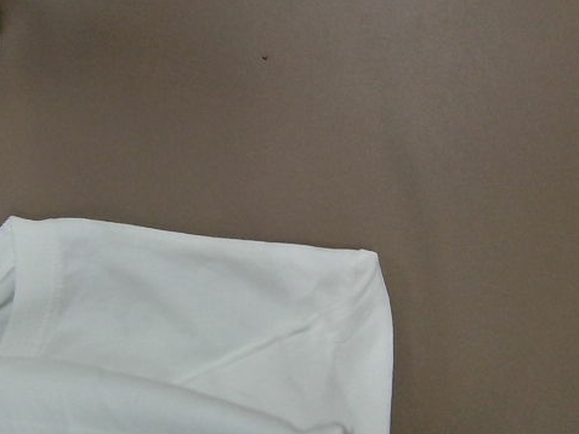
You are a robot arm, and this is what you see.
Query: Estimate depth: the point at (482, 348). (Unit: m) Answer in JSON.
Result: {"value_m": 0.293}
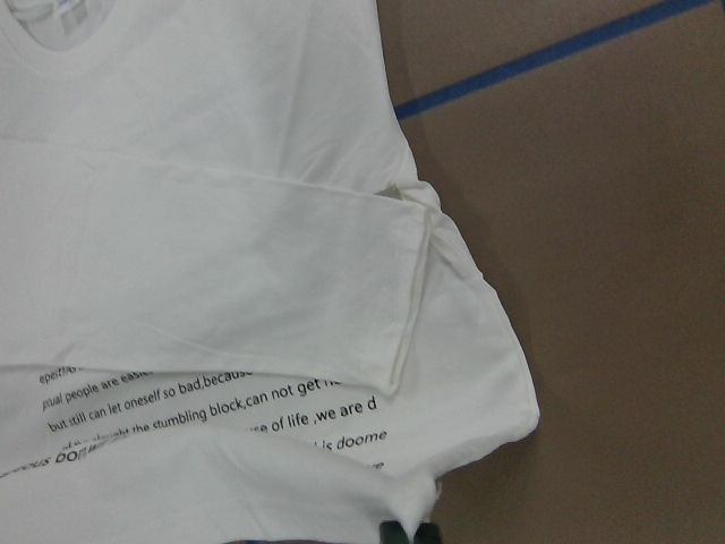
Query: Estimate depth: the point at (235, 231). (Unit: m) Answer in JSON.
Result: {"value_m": 0.398}
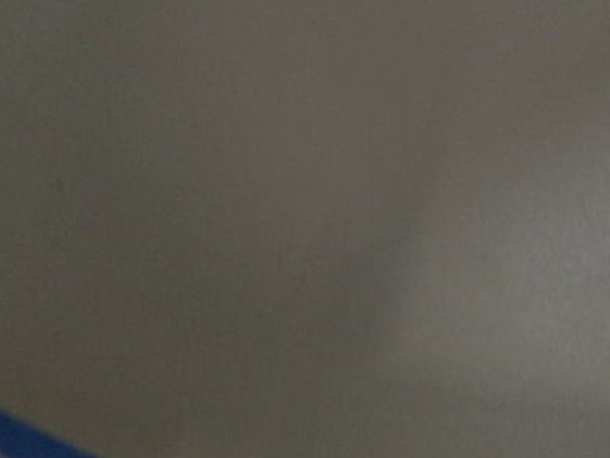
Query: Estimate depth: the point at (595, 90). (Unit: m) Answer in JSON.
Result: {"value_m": 0.254}
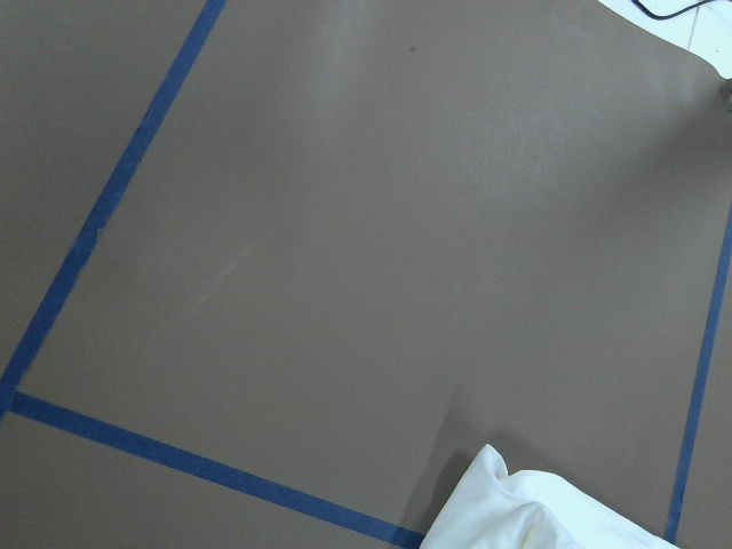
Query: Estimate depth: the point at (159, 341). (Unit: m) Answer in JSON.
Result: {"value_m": 0.278}
